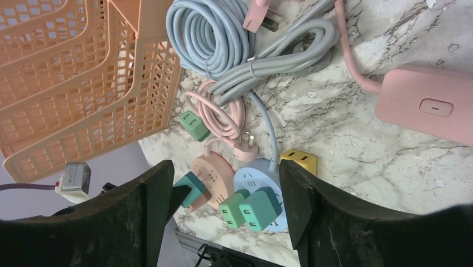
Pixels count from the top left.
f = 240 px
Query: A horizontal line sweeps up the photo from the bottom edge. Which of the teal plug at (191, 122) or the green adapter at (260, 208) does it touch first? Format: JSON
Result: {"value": "the green adapter"}
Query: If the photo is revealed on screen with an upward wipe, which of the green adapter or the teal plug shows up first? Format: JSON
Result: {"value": "the green adapter"}
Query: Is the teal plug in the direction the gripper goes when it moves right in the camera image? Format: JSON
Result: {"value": "no"}
